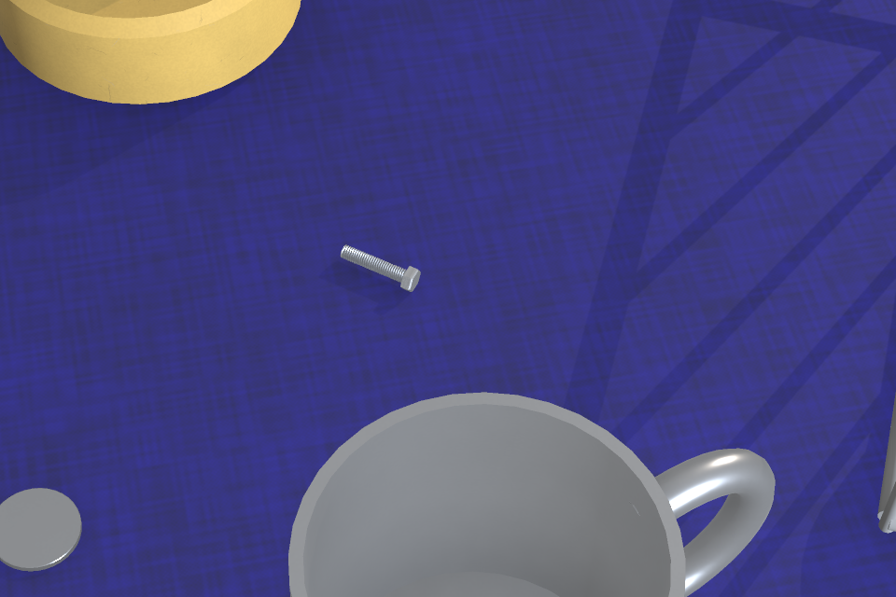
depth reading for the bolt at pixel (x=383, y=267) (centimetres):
53.1
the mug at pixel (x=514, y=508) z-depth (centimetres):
45.0
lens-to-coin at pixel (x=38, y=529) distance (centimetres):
48.3
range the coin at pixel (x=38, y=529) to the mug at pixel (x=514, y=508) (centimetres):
12.1
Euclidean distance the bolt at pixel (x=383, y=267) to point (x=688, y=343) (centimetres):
8.5
